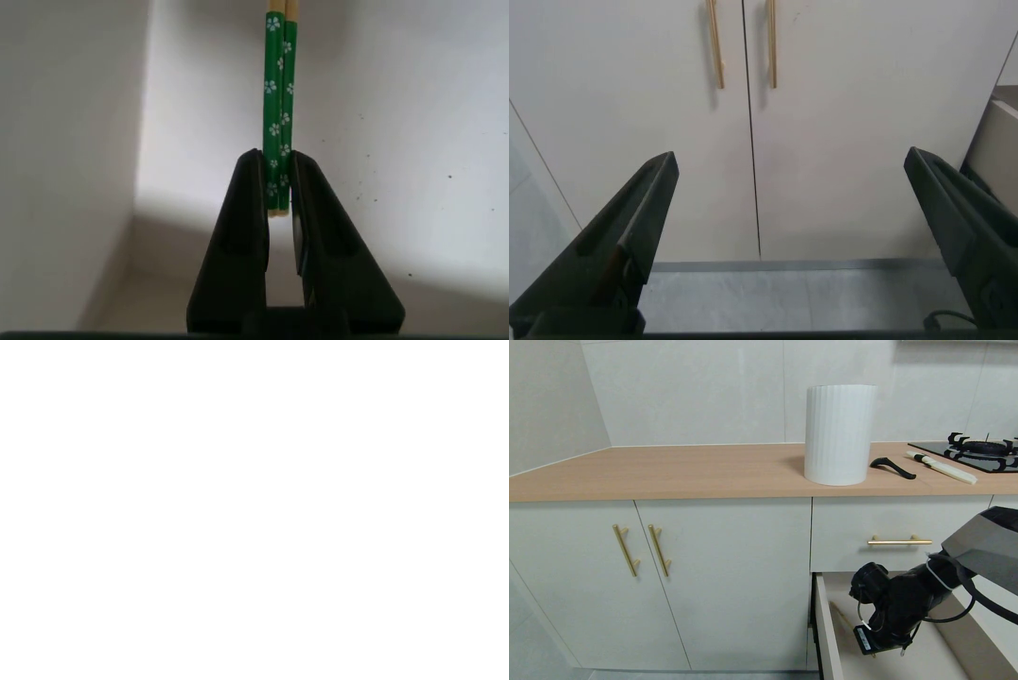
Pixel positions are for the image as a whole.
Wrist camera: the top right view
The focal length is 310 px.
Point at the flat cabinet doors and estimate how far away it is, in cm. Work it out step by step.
Position in the image: (848, 112)
Edge pixels: (753, 129), (975, 129)
Apparent span = 975 - 753 = 222 px
Physical span ≈ 39.1 cm
Distance = focal length * physical span / apparent span = 310 * 39.1 / 222 = 54.6 cm
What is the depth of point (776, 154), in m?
0.56
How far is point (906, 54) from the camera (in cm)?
46.0
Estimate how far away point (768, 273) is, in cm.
82.2
